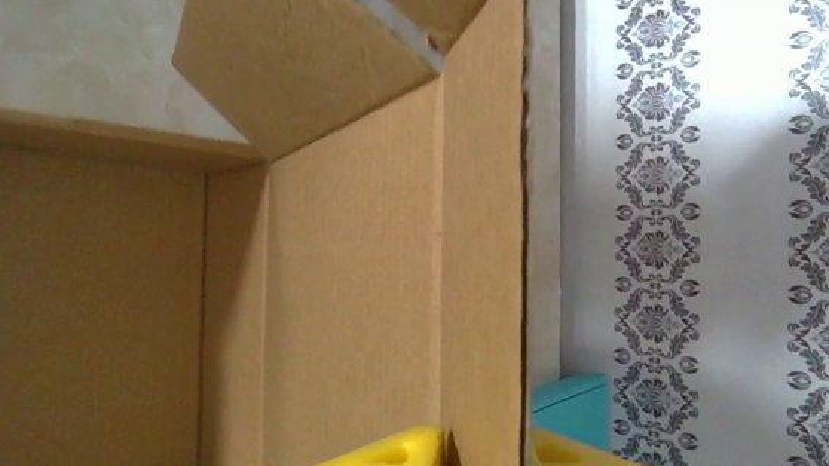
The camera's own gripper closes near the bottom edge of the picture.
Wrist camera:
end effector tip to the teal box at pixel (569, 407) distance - 37.5 centimetres
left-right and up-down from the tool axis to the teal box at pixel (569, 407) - right: 7.5 centimetres, down: 24.2 centimetres
